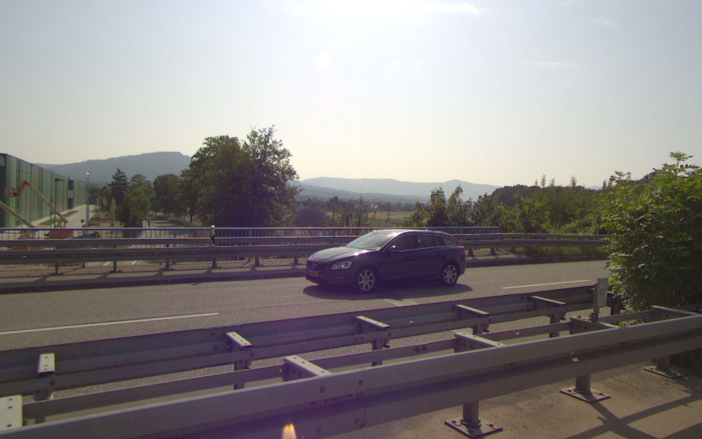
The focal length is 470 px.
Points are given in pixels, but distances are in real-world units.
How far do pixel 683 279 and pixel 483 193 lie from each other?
2272 cm

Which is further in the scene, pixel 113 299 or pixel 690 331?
pixel 113 299

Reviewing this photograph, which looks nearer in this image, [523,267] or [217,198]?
[523,267]

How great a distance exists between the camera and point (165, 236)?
12.6 meters

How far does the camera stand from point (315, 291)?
10.7m

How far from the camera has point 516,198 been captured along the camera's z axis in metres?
28.7

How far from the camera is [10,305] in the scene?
27.1ft

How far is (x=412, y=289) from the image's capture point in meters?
11.6

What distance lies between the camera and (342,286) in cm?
1156

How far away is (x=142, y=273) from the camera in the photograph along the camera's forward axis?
462 inches

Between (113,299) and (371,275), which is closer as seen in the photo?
(113,299)

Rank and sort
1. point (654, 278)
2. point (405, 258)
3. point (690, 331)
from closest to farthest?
point (690, 331), point (654, 278), point (405, 258)

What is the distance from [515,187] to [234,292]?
22.3 m

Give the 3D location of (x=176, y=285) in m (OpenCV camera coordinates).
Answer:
(-4.22, 1.52, 11.17)

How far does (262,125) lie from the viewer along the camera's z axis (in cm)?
4745

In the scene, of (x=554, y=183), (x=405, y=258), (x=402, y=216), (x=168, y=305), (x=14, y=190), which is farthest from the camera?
(x=14, y=190)

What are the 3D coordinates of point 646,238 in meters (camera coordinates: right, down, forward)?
(3.53, 0.22, 5.97)

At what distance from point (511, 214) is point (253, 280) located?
20.9 meters

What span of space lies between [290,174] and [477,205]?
2416 cm

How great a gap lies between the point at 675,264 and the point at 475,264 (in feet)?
26.6

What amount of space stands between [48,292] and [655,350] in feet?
34.4

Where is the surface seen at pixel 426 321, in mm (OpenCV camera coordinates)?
(730, 953, 4694)

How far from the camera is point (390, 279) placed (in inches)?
518
